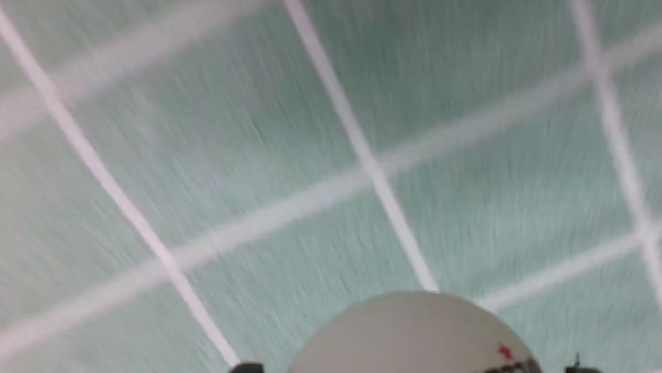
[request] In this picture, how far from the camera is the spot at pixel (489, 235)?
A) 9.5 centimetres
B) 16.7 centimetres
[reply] B
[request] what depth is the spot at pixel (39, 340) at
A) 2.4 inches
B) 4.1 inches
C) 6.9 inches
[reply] C
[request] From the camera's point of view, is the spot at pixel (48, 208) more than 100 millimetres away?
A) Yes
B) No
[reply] A
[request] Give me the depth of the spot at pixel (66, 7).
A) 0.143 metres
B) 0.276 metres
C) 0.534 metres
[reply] A
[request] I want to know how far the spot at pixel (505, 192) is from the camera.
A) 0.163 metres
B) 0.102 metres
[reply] A
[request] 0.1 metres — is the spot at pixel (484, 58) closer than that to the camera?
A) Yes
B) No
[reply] B
